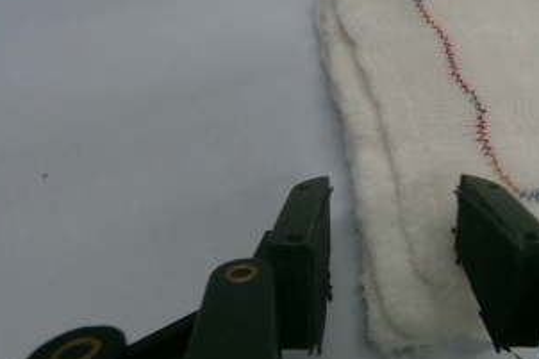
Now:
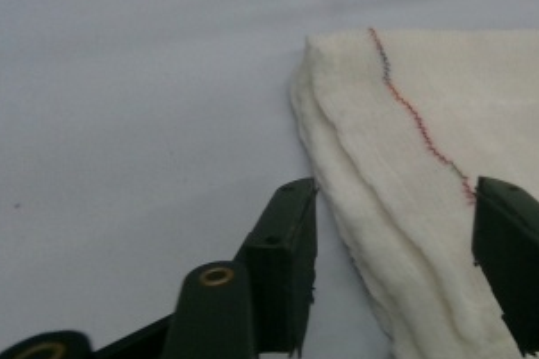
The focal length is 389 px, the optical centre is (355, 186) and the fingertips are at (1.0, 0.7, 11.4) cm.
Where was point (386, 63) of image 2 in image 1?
out of view
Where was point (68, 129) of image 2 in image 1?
[88, 92]
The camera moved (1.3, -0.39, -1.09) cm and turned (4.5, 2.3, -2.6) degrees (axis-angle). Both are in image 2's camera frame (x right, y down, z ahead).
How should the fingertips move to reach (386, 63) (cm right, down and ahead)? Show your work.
Same point in image 1: out of view, so can't triangulate
Depth ≈ 17.2 cm
Right of the camera = (x − centre x) × depth ÷ focal length = (386 − 355) × 17.2 ÷ 389 = 1.4 cm
Down from the camera = (y − centre y) × depth ÷ focal length = (63 − 186) × 17.2 ÷ 389 = -5.4 cm
Offset = (right, down, depth) − fingertips = (1.4, -5.4, 17.2) − (1.0, 0.7, 11.4) = (0.4, -6.1, 5.8) cm
Would the fingertips close on that exact spot? no
